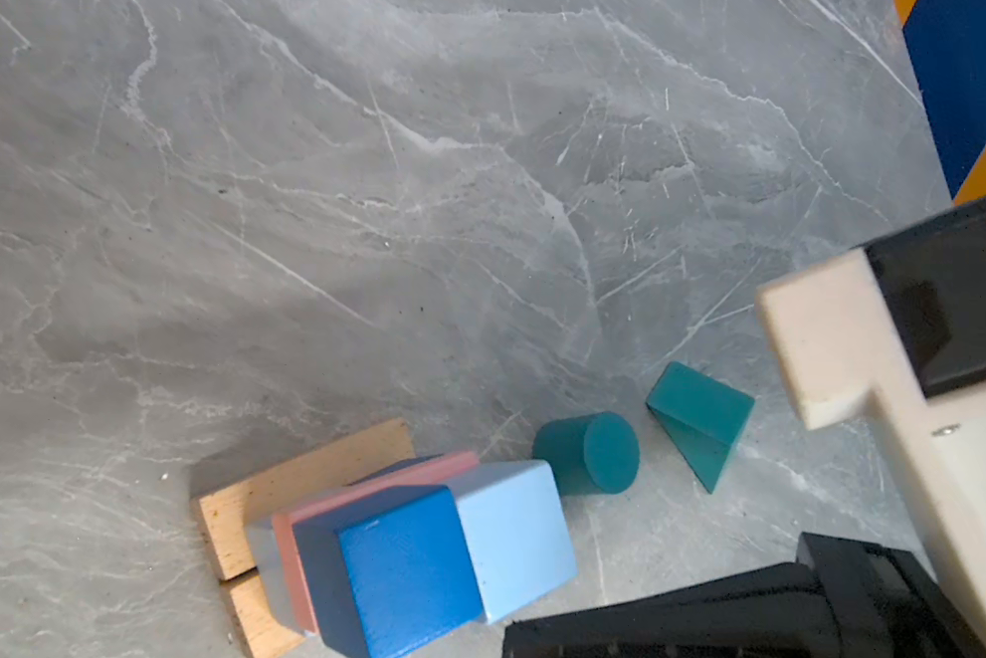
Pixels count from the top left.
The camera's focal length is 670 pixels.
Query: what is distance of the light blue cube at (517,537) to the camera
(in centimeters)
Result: 15.9cm
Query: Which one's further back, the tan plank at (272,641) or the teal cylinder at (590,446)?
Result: the teal cylinder
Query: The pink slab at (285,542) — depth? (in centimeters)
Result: 17.1cm
